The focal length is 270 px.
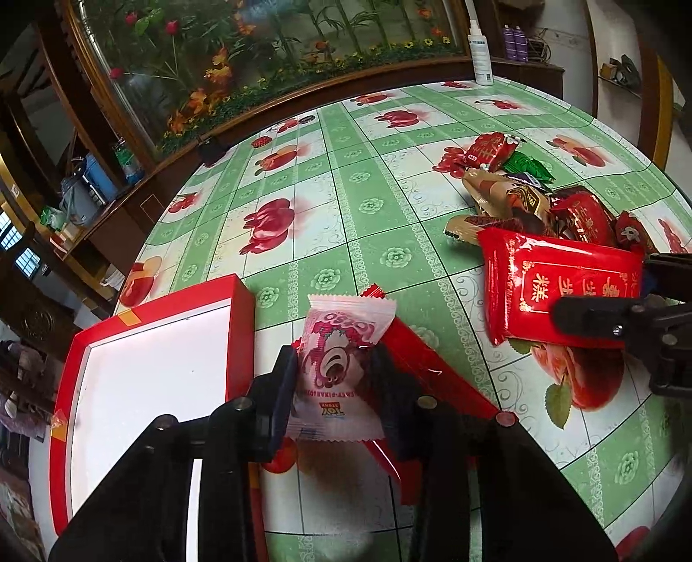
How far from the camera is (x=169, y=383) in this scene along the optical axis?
0.541ft

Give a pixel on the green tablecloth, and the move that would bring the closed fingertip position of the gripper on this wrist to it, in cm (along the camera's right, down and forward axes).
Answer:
(346, 207), offset (1.3, -10.5, 10.8)

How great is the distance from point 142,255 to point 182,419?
0.931ft

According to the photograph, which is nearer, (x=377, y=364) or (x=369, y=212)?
(x=377, y=364)

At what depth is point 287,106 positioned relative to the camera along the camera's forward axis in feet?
3.301

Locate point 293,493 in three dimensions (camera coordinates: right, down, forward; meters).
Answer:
(-0.020, 0.109, 0.105)

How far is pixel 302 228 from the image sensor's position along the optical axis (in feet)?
0.787

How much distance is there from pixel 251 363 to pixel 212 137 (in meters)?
0.558

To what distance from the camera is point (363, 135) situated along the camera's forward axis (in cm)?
34.6

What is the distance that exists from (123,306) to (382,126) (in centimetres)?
44.6

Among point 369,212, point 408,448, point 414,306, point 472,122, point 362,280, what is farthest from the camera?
point 472,122

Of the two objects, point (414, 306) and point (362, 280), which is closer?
point (414, 306)

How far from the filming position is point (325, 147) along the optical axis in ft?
1.157

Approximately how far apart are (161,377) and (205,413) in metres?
0.061

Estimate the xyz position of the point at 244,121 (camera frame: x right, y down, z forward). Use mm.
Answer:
(-409, -753, 1023)

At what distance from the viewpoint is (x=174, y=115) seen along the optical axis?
0.963m

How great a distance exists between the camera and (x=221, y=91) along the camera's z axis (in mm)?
929

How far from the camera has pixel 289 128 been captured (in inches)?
19.55
